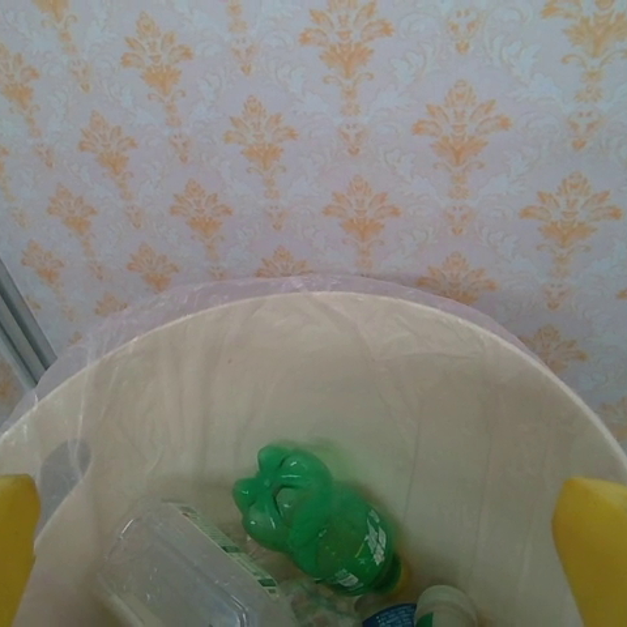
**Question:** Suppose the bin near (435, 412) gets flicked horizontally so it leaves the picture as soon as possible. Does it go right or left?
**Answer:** Right.

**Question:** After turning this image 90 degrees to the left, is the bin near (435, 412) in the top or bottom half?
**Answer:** Top.

